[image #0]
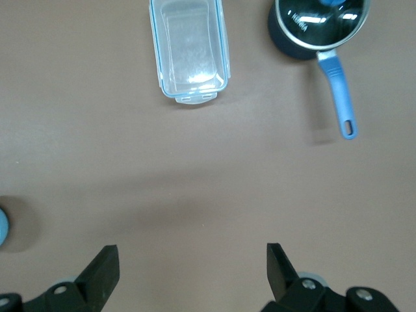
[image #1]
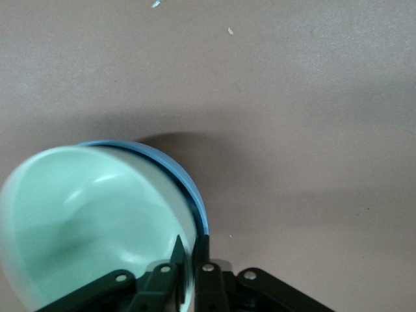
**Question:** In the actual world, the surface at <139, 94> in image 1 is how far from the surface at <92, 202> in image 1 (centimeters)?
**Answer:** 8.9

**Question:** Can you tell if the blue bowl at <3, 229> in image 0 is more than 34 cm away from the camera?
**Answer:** yep

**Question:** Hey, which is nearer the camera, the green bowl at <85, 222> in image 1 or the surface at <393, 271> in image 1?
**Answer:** green bowl at <85, 222> in image 1

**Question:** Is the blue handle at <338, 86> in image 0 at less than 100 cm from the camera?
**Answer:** yep

